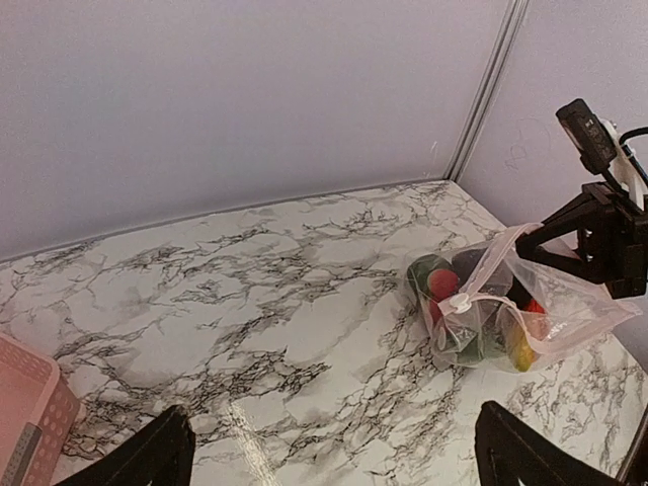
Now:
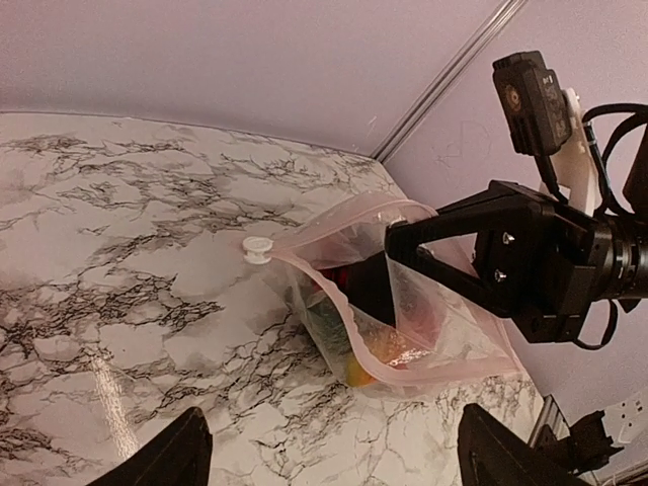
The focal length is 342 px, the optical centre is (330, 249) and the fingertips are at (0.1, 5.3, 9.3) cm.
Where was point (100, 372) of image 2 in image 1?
[237, 436]
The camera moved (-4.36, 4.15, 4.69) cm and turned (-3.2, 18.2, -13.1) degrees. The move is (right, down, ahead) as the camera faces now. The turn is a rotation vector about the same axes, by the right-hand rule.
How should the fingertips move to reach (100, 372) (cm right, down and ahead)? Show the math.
In image 1: (237, 436)
Lens distortion: too large to triangulate
Depth by eye ≈ 21.5 cm
Right of the camera ≈ -18.0 cm
Down from the camera ≈ 9.6 cm
Offset = (right, down, depth) − fingertips = (-18.0, 9.6, 21.5) − (0.1, 5.3, 9.3) = (-18.1, 4.3, 12.2) cm
If I closed now, would that point be between the fingertips? no
